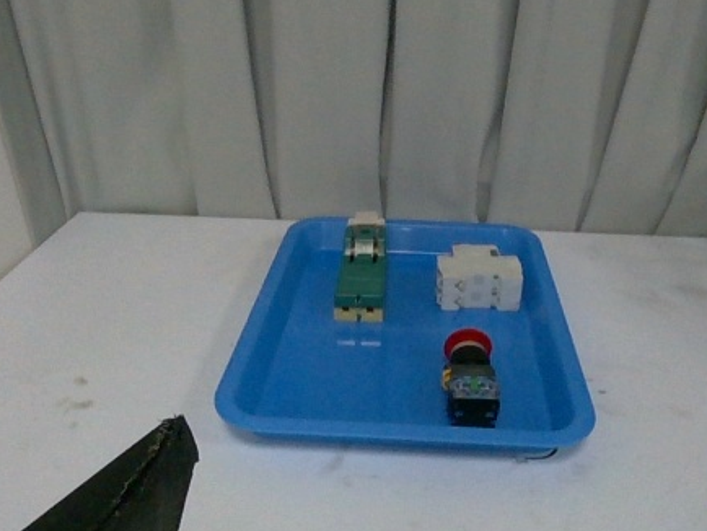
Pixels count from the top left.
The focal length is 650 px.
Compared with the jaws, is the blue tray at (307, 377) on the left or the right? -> left
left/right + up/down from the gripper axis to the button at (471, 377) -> right 5.3 cm, down 21.9 cm
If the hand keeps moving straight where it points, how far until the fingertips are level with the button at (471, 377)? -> approx. 29.6 cm
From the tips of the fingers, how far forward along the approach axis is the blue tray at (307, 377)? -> approx. 33.7 cm
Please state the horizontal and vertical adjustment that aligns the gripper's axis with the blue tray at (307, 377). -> left 7.1 cm, down 25.0 cm
